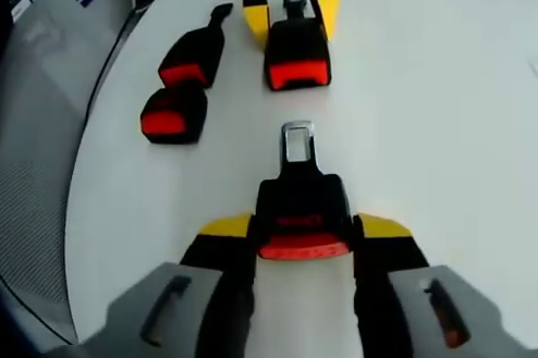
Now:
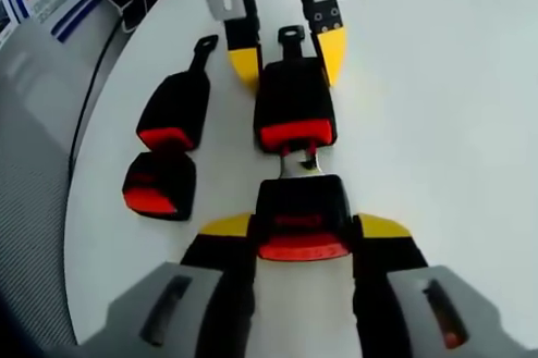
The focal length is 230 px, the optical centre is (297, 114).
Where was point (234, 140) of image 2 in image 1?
[243, 81]
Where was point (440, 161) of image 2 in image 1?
[422, 106]
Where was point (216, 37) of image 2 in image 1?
[230, 5]
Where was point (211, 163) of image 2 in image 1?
[222, 102]
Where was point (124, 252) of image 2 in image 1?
[131, 181]
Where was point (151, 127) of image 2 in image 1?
[172, 66]
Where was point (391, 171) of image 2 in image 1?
[376, 108]
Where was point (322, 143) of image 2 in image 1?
[320, 83]
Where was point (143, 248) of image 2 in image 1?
[149, 174]
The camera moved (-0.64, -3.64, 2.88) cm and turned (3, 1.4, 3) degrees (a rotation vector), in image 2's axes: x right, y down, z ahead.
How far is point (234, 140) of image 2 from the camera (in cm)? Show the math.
Same point in image 1: (243, 81)
Lens distortion: small
With the camera's turn undone = (243, 81) rotated by (-3, -1.4, -3) degrees = (236, 96)
Disparity in y = 96 - 140 = -44 px
Pixels from centre = 96 - 114 = -18 px
Depth = (focal length × move down - pixels from centre × move ahead) / disparity = (230 × (-3.64) - (-18) × 2.88) / (-44) = (-837.2 - (-51.84)) / (-44) = -785.36 / (-44) = 17.8 cm
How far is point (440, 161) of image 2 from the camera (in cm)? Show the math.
Same point in image 1: (422, 106)
Lens distortion: too large to triangulate
Depth by eye ≈ 13.7 cm
